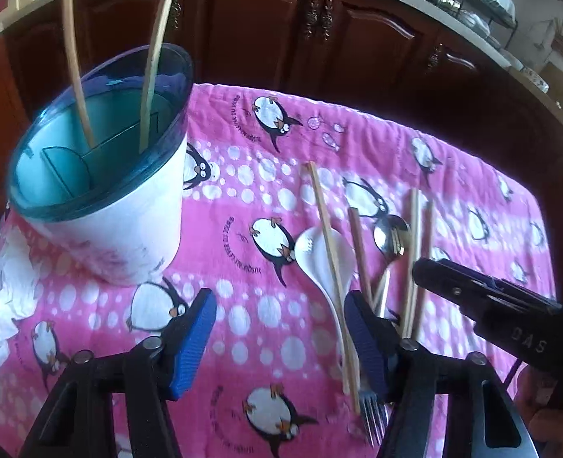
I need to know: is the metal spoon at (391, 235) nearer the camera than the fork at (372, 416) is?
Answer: No
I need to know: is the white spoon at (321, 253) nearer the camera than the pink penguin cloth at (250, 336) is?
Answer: No
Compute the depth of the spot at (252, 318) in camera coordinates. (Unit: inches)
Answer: 7.0 inches or so.
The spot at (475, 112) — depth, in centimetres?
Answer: I'd estimate 76.3 centimetres.
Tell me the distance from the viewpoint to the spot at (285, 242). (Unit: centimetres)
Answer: Estimated at 21.8 centimetres.
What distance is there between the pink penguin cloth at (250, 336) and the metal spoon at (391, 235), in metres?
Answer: Straight line: 0.168 metres.
